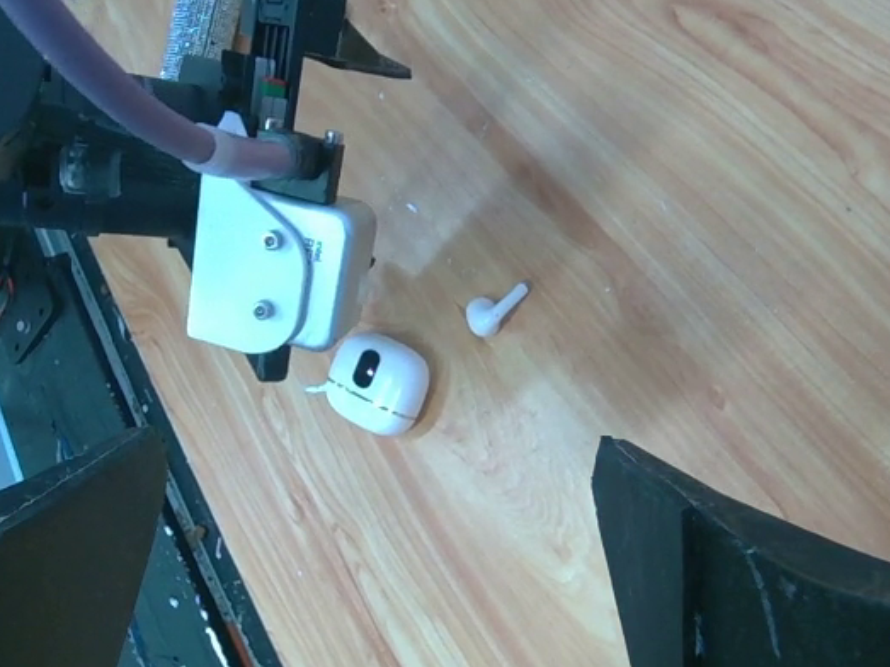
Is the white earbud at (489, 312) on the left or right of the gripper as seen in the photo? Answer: right
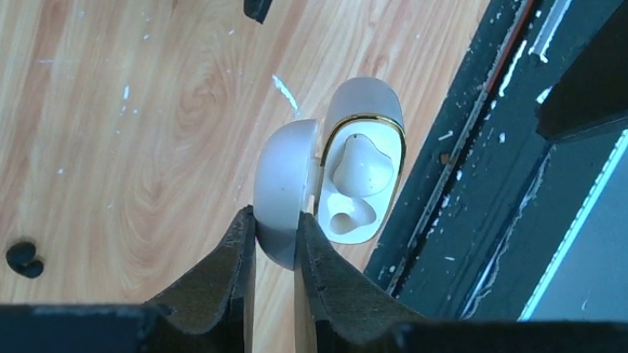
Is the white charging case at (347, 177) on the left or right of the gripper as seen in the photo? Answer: right
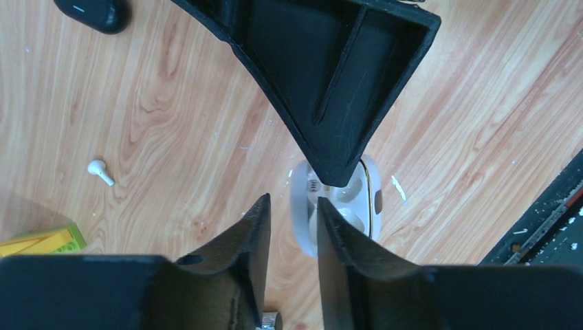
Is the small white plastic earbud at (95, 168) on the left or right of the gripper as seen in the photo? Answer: left
